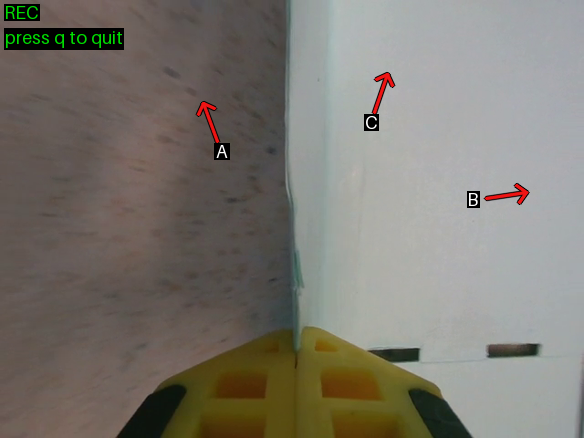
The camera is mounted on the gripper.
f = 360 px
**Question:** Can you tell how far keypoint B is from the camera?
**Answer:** It's about 5.0in away.

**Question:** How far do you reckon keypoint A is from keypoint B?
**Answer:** Approximately 5.0in.

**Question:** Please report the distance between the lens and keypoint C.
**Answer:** About 4.9in from the camera.

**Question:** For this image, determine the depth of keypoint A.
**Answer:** It's about 5.6in away.

